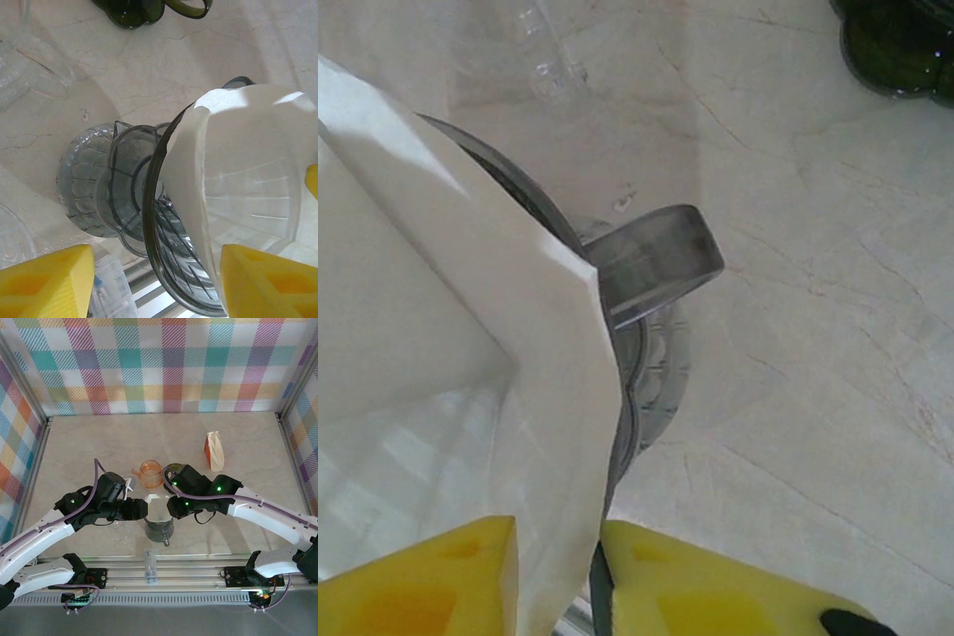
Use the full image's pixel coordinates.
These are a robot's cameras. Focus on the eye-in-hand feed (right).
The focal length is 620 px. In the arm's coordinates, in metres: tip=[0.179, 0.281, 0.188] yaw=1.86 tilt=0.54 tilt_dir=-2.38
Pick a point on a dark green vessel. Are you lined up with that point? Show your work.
Dark green vessel: at (945, 19)
Spot straight below the gripper: (555, 548)
Gap right in the picture ≈ 0.083 m
Gap up in the picture ≈ 0.114 m
Picture right, in the arm's axes = (cos(yaw), sin(yaw)) = (cos(1.86), sin(1.86)) = (-0.285, 0.958)
Picture up, in the arm's axes = (-sin(yaw), cos(yaw)) = (-0.958, -0.285)
Move = gap right · picture right + gap up · picture up = 0.083 · (-0.285, 0.958) + 0.114 · (-0.958, -0.285) = (-0.133, 0.047) m
New position = tip + move = (0.179, 0.281) + (-0.133, 0.047) = (0.046, 0.328) m
Length of the move = √((-0.133)² + 0.047²) = 0.141 m
Lined up (within 0.02 m)? 0.141 ≥ 0.02, so no
